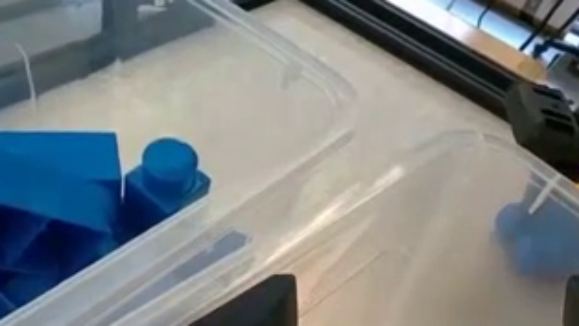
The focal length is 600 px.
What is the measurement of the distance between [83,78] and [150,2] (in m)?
0.18

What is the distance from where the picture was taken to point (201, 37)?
0.32m

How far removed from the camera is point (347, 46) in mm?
627

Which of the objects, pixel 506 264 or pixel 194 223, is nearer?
pixel 194 223

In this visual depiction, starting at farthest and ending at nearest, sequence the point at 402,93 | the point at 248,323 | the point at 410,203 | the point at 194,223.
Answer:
the point at 402,93
the point at 410,203
the point at 194,223
the point at 248,323

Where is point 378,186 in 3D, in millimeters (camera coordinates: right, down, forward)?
(36, 10, 234)

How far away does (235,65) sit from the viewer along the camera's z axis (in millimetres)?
313

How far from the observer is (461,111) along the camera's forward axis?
22.89 inches

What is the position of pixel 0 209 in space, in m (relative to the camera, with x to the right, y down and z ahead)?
(-0.106, 0.017, 0.233)

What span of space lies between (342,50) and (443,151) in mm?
369

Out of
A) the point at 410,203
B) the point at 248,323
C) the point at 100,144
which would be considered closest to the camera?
the point at 248,323

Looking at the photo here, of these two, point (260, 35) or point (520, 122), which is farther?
point (520, 122)

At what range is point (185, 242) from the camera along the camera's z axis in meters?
0.19

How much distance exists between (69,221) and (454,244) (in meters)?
0.18

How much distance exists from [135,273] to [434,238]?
17.9cm

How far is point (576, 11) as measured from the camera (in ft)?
10.40

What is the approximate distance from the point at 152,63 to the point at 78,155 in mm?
67

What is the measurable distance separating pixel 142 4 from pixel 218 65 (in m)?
0.06

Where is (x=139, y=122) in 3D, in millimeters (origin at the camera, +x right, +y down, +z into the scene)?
(-110, -29, 461)

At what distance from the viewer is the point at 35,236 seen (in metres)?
0.25

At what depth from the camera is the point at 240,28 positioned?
0.988 feet

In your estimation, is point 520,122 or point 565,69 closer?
point 520,122

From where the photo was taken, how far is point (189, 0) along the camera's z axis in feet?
1.03
